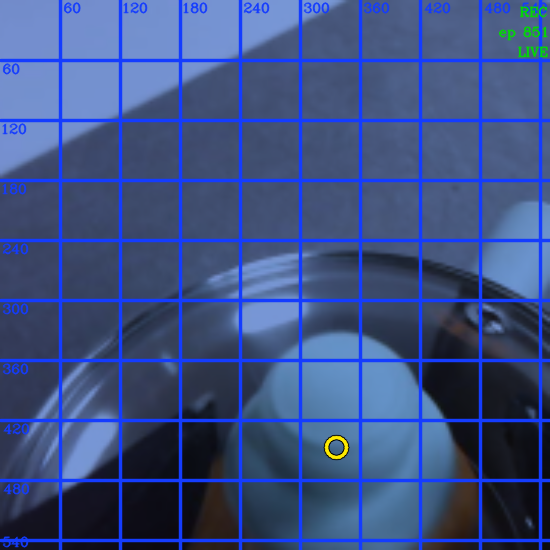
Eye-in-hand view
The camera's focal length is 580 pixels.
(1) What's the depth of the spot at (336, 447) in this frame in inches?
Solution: 4.1
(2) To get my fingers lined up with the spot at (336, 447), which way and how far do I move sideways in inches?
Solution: 0.2 to the left
